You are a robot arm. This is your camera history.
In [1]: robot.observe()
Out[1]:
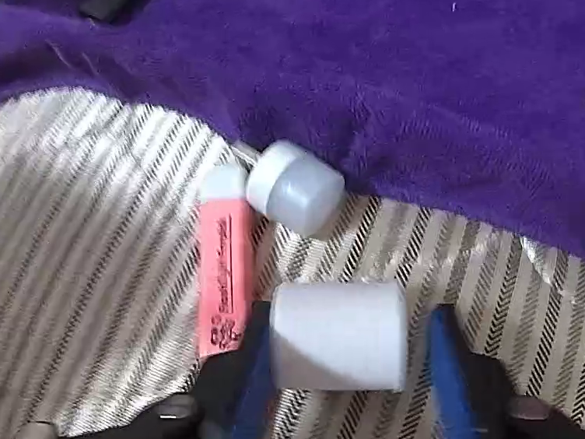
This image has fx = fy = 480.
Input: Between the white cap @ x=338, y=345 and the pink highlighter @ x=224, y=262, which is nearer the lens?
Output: the white cap
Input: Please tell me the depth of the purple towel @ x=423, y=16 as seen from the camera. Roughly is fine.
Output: ~7 inches
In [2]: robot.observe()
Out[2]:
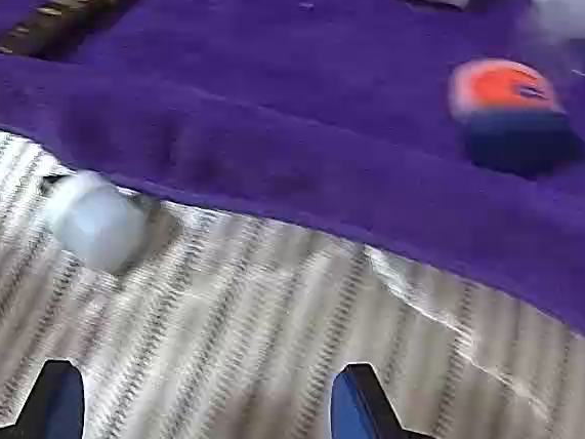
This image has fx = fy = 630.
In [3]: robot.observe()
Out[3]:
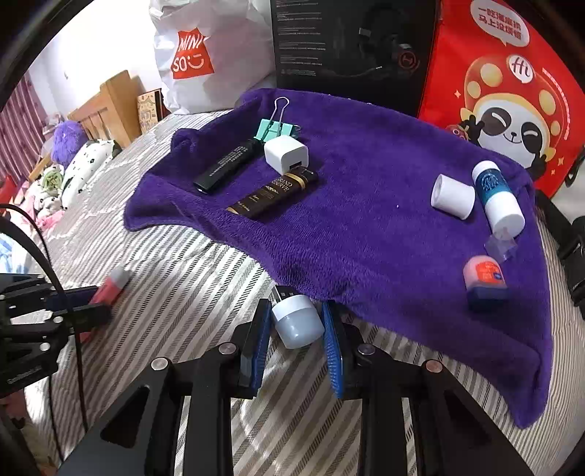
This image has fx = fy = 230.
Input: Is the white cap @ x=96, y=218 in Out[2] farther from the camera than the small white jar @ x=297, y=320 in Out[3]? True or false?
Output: true
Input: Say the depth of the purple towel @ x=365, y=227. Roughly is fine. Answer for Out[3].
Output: ~6 inches
